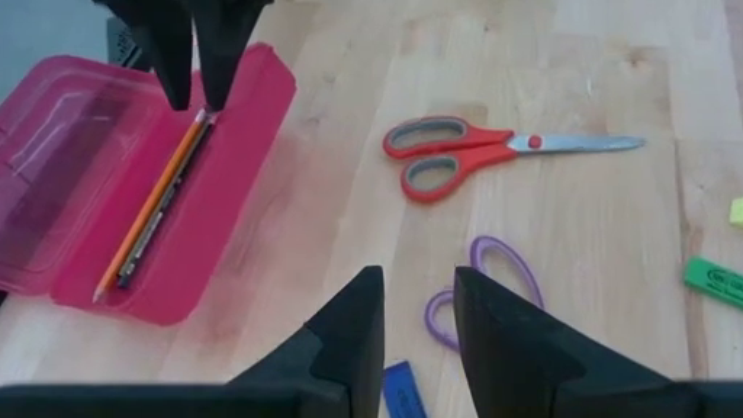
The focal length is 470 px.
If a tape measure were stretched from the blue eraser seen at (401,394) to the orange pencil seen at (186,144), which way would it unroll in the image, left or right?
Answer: left
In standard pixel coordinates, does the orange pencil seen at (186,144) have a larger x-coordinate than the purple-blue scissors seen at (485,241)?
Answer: no
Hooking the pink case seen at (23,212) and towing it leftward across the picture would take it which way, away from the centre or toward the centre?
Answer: away from the centre
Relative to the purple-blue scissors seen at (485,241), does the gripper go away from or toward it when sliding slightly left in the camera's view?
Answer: away from
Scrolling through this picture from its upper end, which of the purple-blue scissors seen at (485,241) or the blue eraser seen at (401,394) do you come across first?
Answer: the purple-blue scissors
